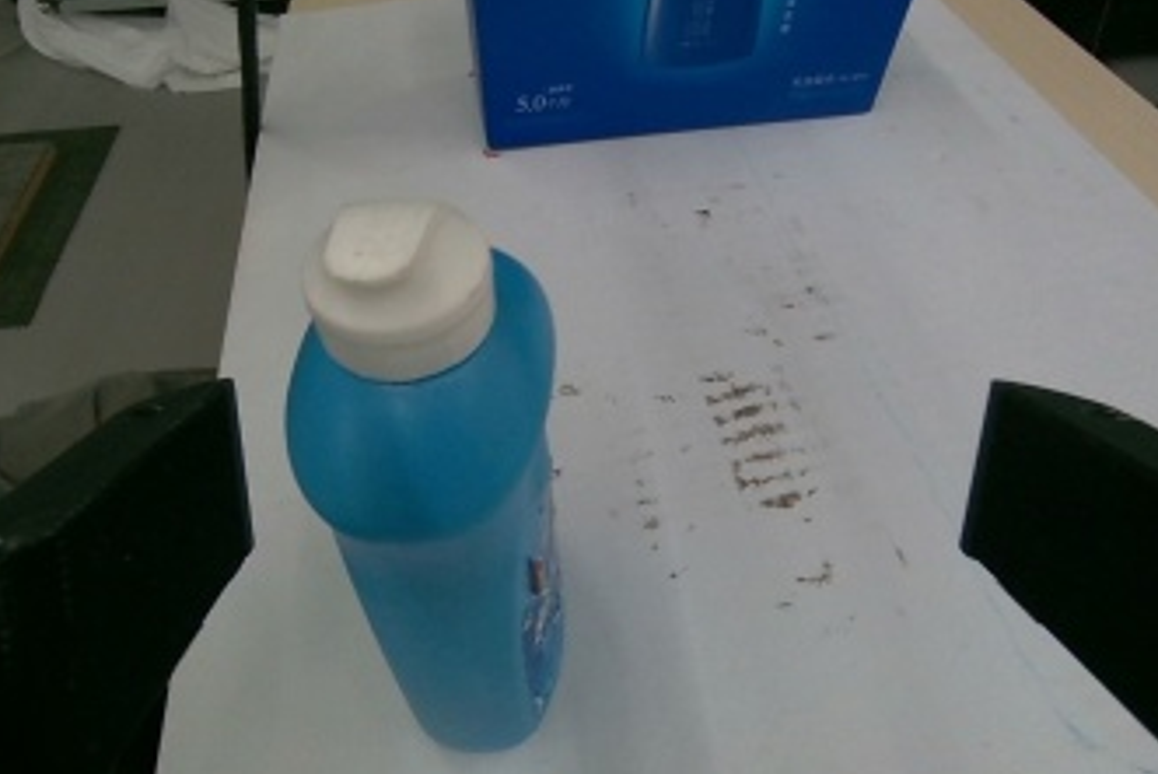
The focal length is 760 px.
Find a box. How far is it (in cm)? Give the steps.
Location: (641, 40)
Opposite edges: (474, 47), (890, 47)
Span in the image = 890 − 474 = 416 px
Physical span ≈ 24.4 cm
Distance from the camera = focal length × physical span ÷ span in the image = 760 × 24.4 ÷ 416 = 44.6 cm
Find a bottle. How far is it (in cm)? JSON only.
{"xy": [425, 369], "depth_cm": 13.2}
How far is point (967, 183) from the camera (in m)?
0.432
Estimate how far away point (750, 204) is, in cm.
42.7
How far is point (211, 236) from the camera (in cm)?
143.4
